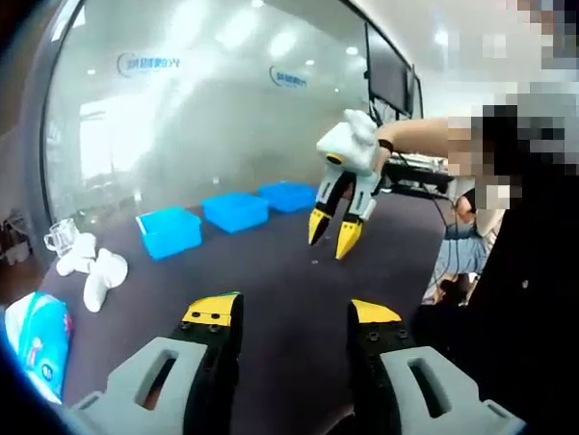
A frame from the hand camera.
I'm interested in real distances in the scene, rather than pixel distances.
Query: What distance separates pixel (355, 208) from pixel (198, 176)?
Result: 58 centimetres
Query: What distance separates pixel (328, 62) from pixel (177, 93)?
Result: 90 centimetres
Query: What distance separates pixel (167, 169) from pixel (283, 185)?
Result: 41 centimetres
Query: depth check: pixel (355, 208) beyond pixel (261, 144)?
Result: no
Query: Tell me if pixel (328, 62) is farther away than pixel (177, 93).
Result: yes
